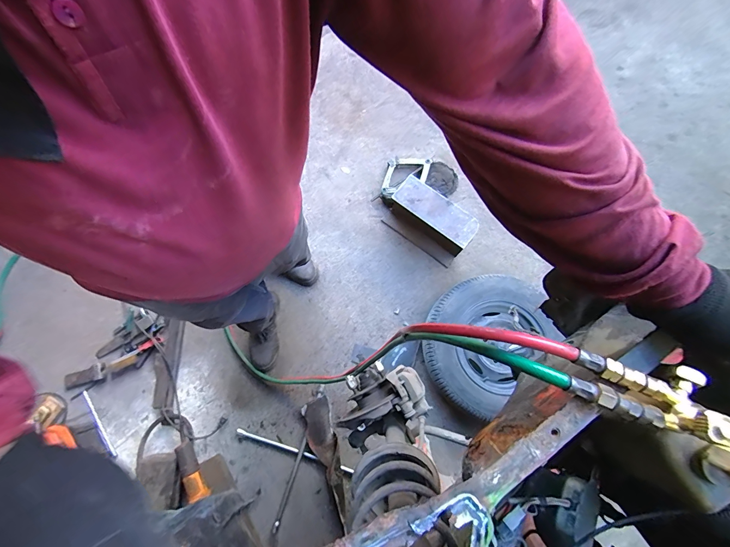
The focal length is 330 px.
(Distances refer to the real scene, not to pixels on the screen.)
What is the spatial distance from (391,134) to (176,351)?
1.343 meters

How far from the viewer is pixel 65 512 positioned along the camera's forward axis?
0.199 meters

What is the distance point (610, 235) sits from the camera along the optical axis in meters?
0.281

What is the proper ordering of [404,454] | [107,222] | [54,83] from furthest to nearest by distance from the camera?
[404,454] > [107,222] > [54,83]

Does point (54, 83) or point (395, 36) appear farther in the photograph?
point (395, 36)

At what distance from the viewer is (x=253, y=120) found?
0.258 meters

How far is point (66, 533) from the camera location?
0.196 metres

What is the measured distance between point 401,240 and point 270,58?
4.112 ft

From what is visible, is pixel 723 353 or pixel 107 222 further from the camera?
pixel 723 353

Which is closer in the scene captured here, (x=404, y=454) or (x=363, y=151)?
(x=404, y=454)

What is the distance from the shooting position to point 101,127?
0.200 meters

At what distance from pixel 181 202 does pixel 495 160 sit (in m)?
0.261

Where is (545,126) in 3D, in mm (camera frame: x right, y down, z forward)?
(133, -109, 244)

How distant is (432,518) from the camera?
0.272 meters

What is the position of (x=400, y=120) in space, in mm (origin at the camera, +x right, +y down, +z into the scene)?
(174, -750, 1615)

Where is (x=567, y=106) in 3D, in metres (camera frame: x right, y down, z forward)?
(0.145, -0.119, 0.236)

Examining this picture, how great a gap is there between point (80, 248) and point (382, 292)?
46.07 inches

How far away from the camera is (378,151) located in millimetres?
1554

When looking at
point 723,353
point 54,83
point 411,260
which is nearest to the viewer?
point 54,83

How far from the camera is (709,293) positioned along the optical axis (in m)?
0.275

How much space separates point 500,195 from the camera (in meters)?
0.319

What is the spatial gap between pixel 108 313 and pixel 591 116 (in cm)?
169.4

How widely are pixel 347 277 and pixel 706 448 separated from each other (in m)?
1.162
